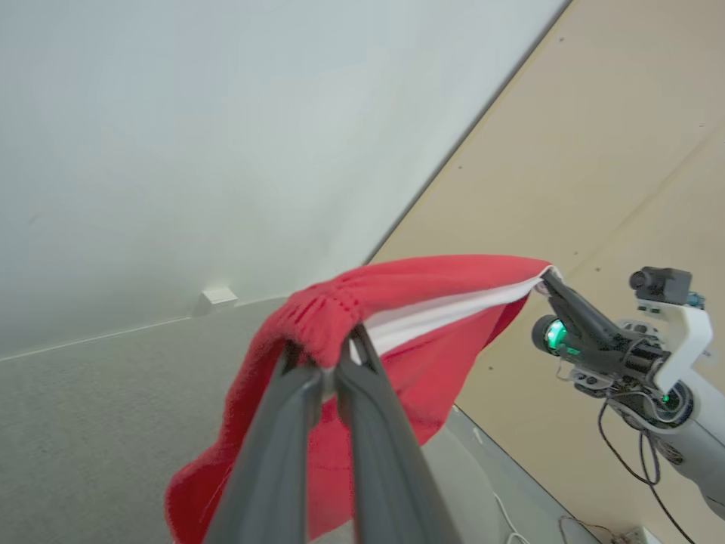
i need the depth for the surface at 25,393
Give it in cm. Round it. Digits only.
27

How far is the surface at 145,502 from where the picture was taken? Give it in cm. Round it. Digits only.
26

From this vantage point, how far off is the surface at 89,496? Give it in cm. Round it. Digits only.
24

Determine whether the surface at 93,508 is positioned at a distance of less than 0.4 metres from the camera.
Yes.

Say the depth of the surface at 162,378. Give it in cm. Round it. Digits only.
36

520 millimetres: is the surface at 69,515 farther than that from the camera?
No.

